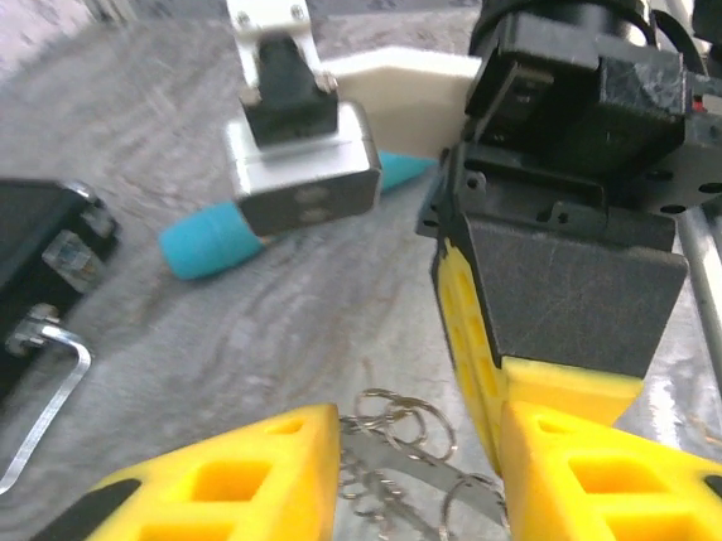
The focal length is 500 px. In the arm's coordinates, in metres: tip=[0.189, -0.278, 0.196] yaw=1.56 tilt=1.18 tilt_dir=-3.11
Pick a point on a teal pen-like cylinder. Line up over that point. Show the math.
Teal pen-like cylinder: at (208, 241)
Spot straight below the gripper: below the image
Offset right in the image ≈ -0.157 m
Offset up in the image ≈ 0.188 m
Image right, in the arm's axes = (cos(yaw), sin(yaw)) = (cos(1.56), sin(1.56)) = (0.011, 1.000)
Image up, in the arm's axes = (-sin(yaw), cos(yaw)) = (-1.000, 0.011)
Move = offset right * image right + offset up * image up = -0.157 * (0.011, 1.000) + 0.188 * (-1.000, 0.011) = (-0.190, -0.155) m
Target = tip + move = (0.189, -0.278) + (-0.190, -0.155) = (-0.001, -0.433) m
Distance to move = sqrt((-0.190)^2 + (-0.155)^2) = 0.245 m
Already lined up (within 0.02 m)? 0.245 >= 0.02, so no
